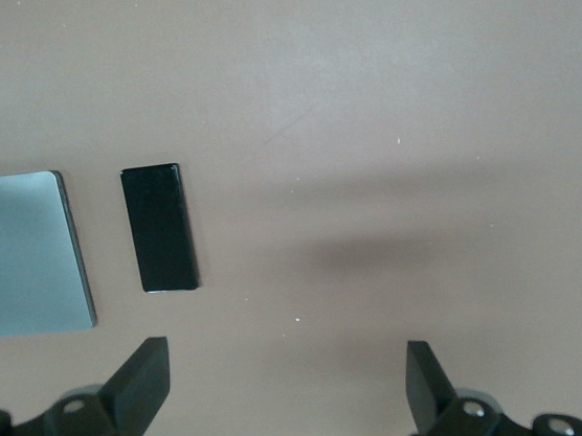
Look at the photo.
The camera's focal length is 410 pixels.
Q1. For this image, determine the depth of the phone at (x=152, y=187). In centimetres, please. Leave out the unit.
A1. 48.6

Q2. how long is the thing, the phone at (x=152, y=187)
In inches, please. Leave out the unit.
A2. 6.2

